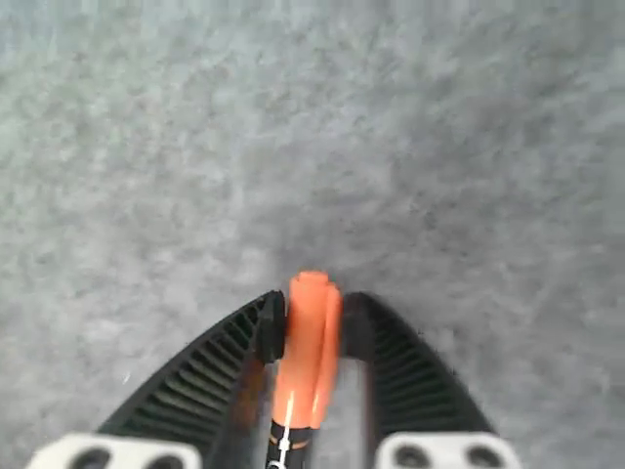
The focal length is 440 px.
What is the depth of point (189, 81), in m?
0.144
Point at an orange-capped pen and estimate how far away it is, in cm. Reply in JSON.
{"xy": [306, 362], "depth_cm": 12.7}
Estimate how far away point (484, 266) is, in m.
0.133
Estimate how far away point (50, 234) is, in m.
0.158
